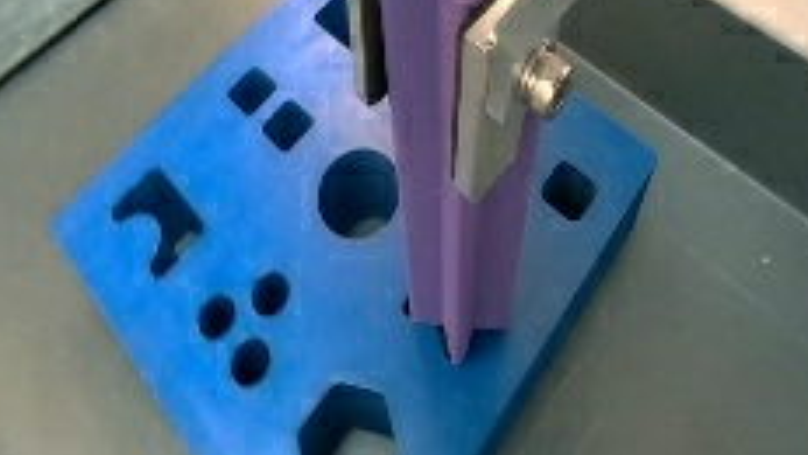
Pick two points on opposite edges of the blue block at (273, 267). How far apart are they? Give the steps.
Real size: about 23.4 cm
Edges: (111, 166), (511, 416)
Size in pixels = sqrt((511 - 111)^2 + (416 - 166)^2) = 472 px
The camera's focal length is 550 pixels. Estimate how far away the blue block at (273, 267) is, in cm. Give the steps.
Distance from the camera = focal length * real size / size in pixels = 550 * 23.4 / 472 = 27.3 cm
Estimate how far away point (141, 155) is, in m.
0.30
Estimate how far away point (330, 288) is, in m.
0.26
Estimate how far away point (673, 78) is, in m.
0.33
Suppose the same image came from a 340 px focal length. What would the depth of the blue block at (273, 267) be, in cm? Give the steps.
Distance from the camera = focal length * real size / size in pixels = 340 * 23.4 / 472 = 16.9 cm
